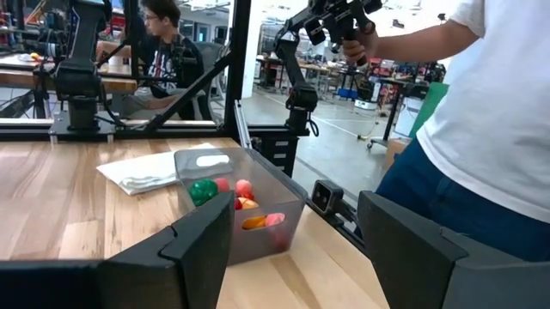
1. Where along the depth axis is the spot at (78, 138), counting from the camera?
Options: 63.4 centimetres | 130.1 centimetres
63.4 centimetres
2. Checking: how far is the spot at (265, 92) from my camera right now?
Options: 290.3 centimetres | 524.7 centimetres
524.7 centimetres
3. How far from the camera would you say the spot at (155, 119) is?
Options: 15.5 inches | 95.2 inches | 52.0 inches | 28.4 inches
28.4 inches
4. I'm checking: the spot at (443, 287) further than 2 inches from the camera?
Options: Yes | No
Yes
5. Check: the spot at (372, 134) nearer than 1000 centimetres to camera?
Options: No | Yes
Yes
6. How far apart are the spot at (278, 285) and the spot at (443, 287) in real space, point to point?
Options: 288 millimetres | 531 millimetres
288 millimetres
